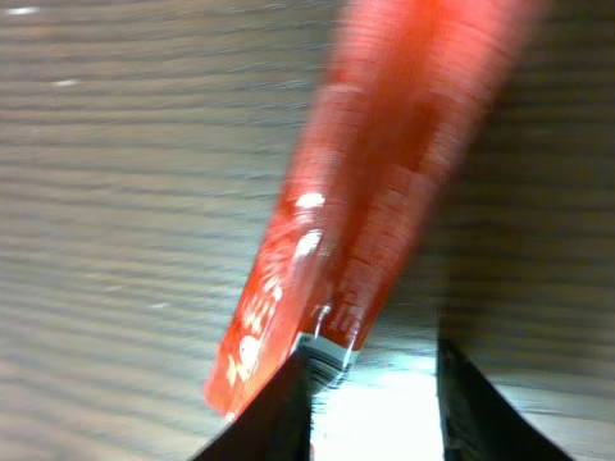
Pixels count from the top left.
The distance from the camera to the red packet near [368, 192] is 9 centimetres.
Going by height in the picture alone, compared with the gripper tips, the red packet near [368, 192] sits higher.
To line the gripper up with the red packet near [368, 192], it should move 0 centimetres right and 4 centimetres up.
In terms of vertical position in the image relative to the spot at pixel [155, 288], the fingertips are further down.
